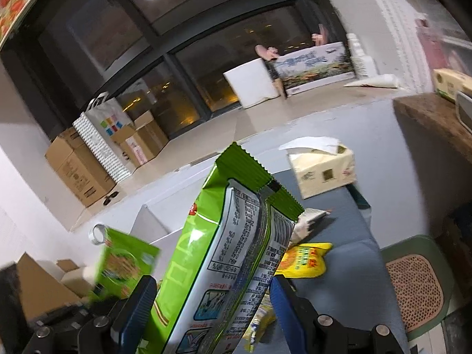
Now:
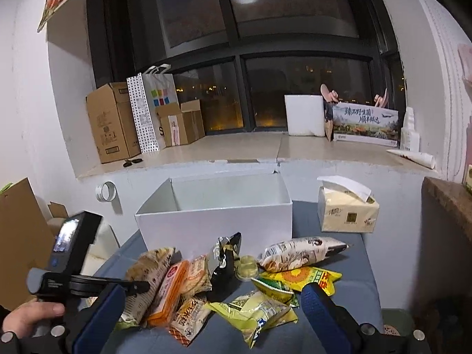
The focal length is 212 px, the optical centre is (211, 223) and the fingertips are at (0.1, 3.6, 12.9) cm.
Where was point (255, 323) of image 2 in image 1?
[250, 329]
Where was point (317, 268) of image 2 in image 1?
[305, 244]
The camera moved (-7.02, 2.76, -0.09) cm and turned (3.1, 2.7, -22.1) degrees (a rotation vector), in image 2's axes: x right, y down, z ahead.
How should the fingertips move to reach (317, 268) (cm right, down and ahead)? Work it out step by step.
In image 1: (305, 244)
Lens distortion: too large to triangulate
Depth by eye ≈ 31.6 cm
Right of the camera ≈ 17.8 cm
Down from the camera ≈ 7.4 cm
Offset = (right, down, depth) − fingertips = (17.8, 7.4, 31.6) − (0.1, 3.6, 12.9) = (17.7, 3.8, 18.7) cm
Would closing now pinch that exact spot? no
